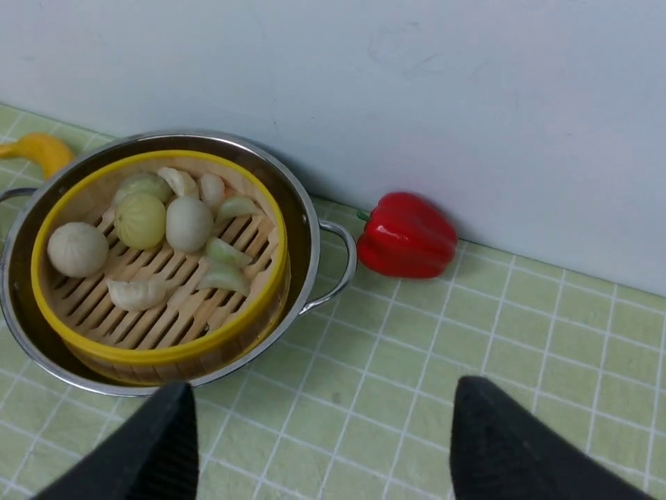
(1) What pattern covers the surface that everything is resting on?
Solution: It has a grid of pale lines on a light green background.
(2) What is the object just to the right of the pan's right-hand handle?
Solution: It is a red bell pepper.
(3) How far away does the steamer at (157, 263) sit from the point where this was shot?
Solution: 53.1 centimetres
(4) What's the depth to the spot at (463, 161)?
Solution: 56.0 centimetres
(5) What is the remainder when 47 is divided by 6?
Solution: The remainder is 5
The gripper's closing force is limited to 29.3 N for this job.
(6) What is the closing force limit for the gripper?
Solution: 29.3 N
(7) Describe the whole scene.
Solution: A metal pan with two handles holds a round, yellow-rimmed steamer basket containing pale, dumpling-like and rounded items. A red bell pepper and a yellow banana-shaped item lie nearby on a green gridded surface in front of a pale wall. Two dark gripper fingers show at the bottom edge.
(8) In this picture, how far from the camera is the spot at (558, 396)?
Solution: 55.8 centimetres
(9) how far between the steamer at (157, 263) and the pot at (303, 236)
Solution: 13.2 centimetres
